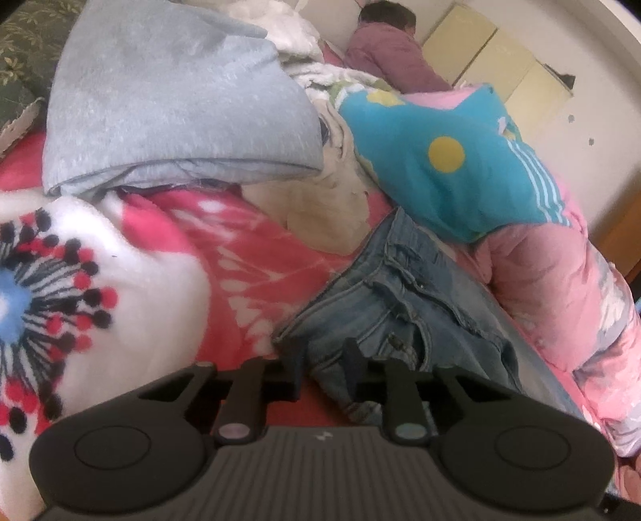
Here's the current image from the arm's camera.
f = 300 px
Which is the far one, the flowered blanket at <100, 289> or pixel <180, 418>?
flowered blanket at <100, 289>
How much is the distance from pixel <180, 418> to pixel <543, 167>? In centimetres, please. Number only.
59.3
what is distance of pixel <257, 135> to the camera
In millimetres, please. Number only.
195
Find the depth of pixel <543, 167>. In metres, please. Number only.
0.402
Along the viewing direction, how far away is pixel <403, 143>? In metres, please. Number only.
0.422
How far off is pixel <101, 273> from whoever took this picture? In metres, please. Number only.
0.123
